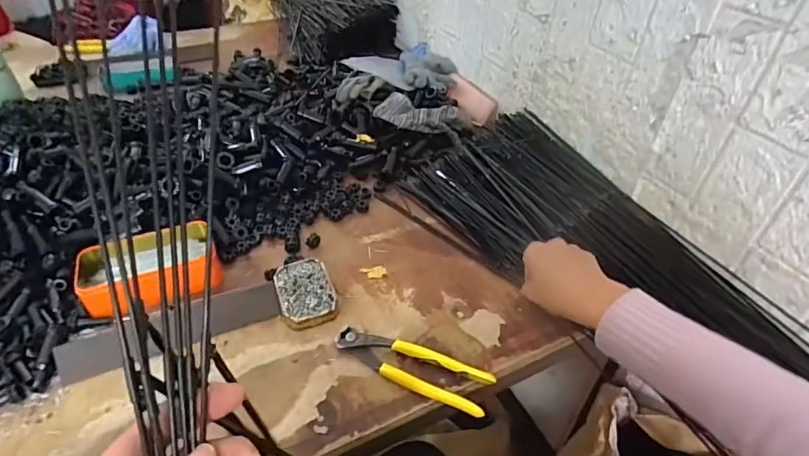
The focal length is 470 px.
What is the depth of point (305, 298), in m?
0.529
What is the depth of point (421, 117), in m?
0.751
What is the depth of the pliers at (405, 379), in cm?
47.6
